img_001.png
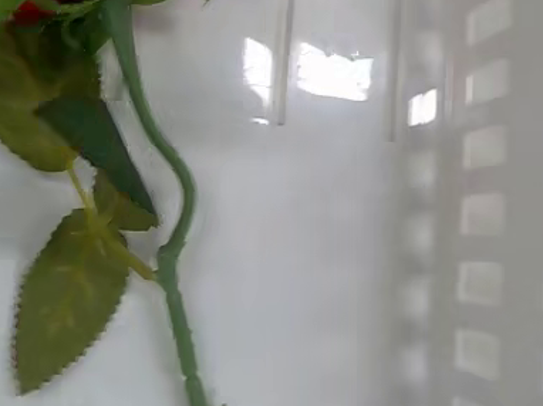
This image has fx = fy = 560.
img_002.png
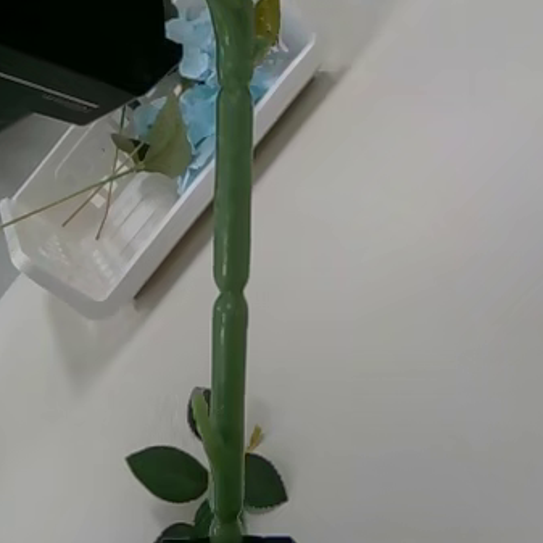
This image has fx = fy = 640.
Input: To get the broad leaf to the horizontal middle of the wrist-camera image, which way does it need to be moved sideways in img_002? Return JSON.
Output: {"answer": "right"}
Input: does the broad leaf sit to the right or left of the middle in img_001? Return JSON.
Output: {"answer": "left"}
